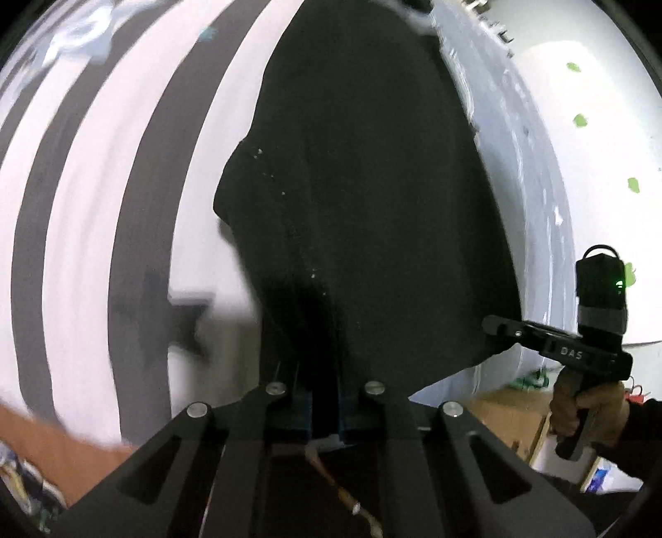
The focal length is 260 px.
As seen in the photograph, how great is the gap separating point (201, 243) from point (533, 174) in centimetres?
60.0

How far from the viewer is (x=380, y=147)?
0.175 m

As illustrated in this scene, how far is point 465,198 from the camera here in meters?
0.221

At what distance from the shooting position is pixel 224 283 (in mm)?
133

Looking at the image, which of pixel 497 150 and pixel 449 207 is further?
pixel 497 150

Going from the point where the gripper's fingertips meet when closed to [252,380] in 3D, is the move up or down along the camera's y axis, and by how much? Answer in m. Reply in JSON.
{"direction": "down", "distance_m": 0.030}

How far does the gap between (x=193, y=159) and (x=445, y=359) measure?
25.1cm

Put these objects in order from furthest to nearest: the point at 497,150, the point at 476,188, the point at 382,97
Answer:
the point at 497,150 > the point at 476,188 > the point at 382,97

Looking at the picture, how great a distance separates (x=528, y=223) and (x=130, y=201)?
0.493 metres

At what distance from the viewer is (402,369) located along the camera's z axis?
0.181 meters

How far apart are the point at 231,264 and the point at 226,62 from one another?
0.159m

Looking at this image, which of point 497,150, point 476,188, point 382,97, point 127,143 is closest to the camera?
point 127,143

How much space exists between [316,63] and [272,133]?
9.0cm

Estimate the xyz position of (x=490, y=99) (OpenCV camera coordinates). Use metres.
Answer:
(0.318, -0.326, 0.327)

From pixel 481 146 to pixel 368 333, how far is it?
0.293 meters

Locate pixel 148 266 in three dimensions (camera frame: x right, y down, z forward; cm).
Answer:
(-9.7, -0.1, 11.4)

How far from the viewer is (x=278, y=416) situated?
66mm

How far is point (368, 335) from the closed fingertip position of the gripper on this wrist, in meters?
0.051

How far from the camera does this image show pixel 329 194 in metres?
0.159

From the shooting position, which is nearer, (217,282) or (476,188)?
(217,282)

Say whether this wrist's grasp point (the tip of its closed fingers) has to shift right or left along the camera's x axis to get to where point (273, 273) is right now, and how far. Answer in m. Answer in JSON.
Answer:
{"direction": "left", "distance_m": 0.025}

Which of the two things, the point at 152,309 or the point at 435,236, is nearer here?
the point at 152,309

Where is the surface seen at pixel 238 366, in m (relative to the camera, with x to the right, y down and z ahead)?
(-0.050, 0.056, 0.132)

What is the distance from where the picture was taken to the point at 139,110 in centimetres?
10.9

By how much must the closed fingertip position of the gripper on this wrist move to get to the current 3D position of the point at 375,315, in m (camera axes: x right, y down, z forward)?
(0.035, -0.002, 0.042)

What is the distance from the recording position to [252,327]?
137 millimetres

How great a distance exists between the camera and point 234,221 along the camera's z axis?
123mm
